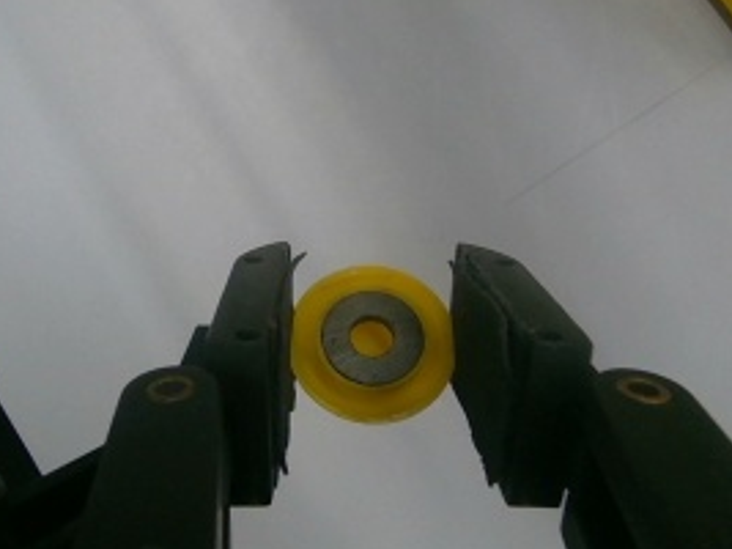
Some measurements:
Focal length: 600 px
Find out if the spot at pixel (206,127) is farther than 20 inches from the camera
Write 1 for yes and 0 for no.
0
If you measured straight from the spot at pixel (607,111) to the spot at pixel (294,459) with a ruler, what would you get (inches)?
~7.3 inches
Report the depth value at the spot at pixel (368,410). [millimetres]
Around 92 millimetres.
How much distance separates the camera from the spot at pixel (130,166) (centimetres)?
Maybe 23.3 centimetres.
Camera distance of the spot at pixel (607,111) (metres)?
It's about 0.244 metres away.
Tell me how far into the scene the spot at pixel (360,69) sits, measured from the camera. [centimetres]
24.2 centimetres from the camera.
